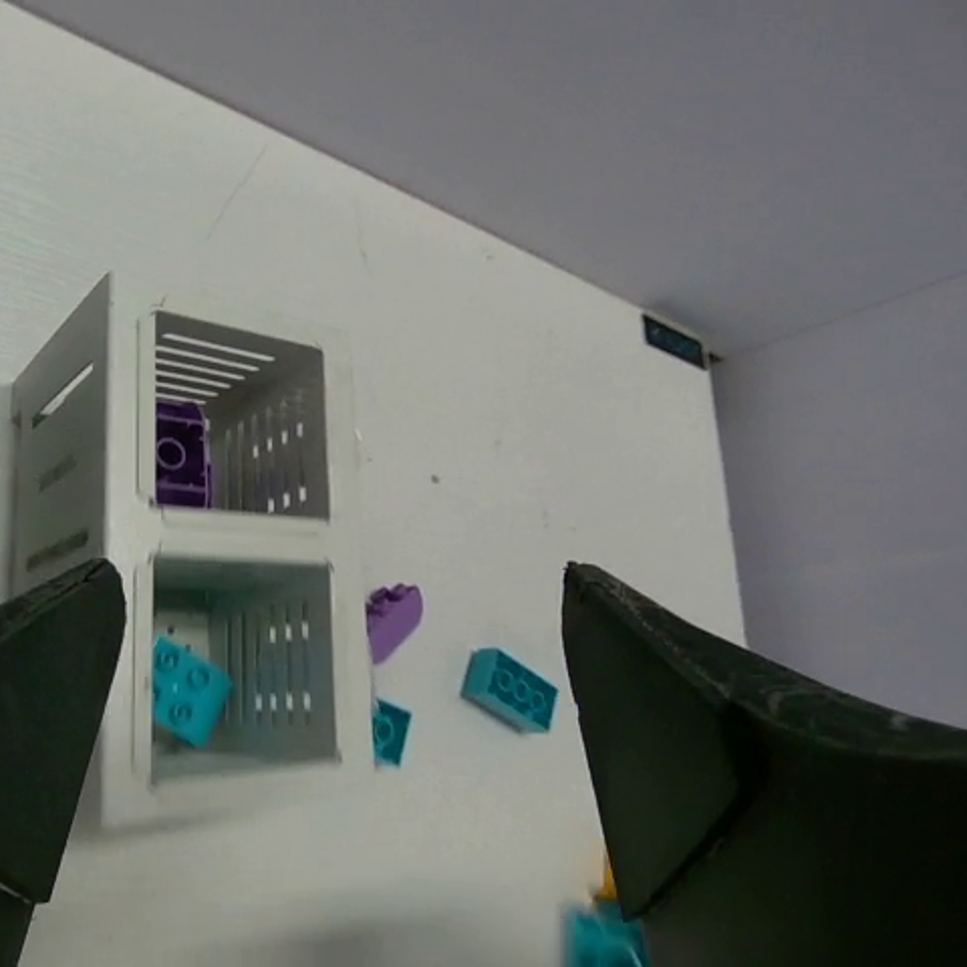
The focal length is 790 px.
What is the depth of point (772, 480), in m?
0.808
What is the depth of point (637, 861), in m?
0.106
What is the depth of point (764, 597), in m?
0.796
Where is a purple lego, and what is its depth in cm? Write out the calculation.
Position in the image: (393, 609)
Edges: (394, 587), (394, 649)
Size in the image = 649 - 587 = 62 px
Physical size: about 3.7 cm
Distance from the camera = focal length * physical size / size in the image = 790 * 3.7 / 62 = 47.1 cm
